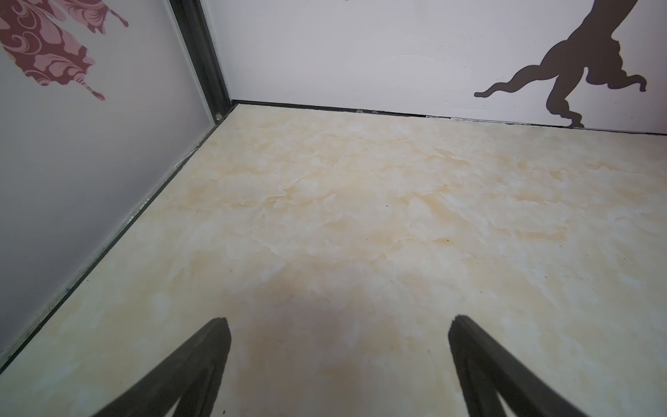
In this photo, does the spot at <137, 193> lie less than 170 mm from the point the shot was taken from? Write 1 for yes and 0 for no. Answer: 0
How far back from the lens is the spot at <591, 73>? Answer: Close to 360 mm.
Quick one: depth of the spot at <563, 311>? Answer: It's roughly 183 mm from the lens.
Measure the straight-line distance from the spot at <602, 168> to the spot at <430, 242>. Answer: It comes to 285 mm.
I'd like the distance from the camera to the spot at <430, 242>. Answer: Approximately 223 mm.
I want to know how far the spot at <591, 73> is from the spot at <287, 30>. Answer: The distance is about 479 mm.
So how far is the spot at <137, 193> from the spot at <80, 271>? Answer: Close to 99 mm.
